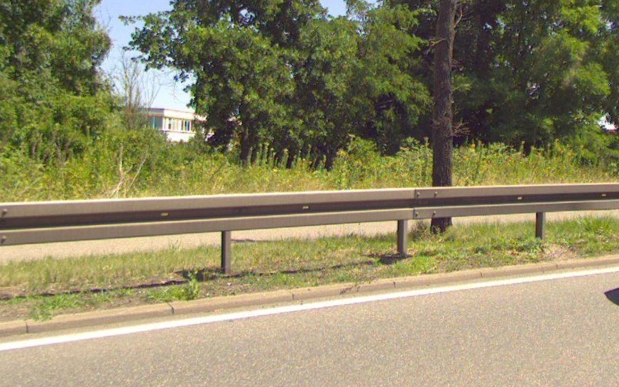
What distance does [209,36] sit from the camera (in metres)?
18.8

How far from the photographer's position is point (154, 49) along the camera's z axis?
62.2 feet

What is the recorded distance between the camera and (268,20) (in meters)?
22.0

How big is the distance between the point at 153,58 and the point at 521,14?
43.2 feet

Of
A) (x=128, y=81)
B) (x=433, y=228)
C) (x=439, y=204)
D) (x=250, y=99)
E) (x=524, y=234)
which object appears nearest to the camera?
(x=439, y=204)

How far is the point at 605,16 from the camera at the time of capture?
27.6m

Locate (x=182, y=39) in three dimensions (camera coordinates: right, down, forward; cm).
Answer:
(-349, -407, 1902)

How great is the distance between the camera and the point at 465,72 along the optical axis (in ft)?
77.9

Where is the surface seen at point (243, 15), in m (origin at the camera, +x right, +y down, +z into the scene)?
(-2.12, -5.49, 22.03)

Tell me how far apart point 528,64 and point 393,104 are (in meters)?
5.60

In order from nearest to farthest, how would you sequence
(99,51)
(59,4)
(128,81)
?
(59,4) < (99,51) < (128,81)

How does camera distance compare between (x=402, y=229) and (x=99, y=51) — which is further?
(x=99, y=51)

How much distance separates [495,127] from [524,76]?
2.58 metres

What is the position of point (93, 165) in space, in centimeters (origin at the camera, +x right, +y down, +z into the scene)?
(-369, -48, 1204)

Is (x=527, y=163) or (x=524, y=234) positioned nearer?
(x=524, y=234)

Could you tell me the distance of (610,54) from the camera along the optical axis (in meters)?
24.0

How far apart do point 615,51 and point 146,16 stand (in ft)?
54.7

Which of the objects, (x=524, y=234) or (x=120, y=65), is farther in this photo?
(x=120, y=65)

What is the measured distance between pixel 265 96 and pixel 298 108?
1.71 metres

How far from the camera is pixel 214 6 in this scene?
67.5 ft

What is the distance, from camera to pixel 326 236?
8.23 m

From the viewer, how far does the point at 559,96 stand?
1038 inches

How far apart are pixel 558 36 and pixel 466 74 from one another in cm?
320
